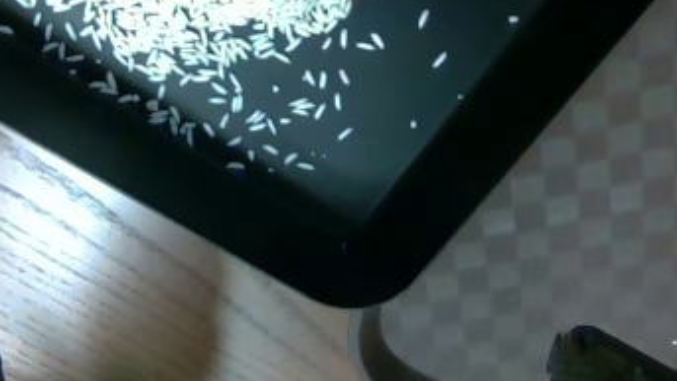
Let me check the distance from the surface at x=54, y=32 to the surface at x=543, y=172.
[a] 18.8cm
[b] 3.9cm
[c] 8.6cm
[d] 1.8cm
a
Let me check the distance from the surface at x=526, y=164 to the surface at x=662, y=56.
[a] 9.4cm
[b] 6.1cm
b
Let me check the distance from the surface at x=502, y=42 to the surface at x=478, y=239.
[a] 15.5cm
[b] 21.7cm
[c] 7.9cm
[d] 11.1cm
c
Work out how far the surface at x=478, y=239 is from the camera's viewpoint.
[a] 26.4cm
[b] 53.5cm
a
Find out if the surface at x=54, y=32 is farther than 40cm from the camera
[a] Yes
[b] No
b
